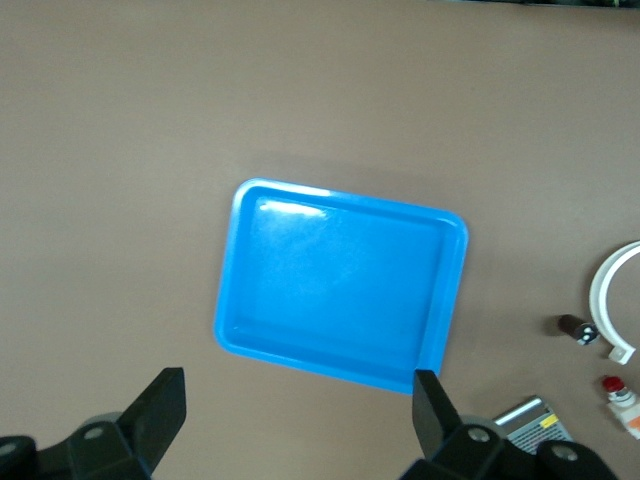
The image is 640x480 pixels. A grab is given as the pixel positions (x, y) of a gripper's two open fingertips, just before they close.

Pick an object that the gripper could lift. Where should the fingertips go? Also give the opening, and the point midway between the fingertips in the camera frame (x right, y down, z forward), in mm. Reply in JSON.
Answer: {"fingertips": [[564, 342], [584, 311]], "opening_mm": 50, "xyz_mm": [344, 114, 525]}

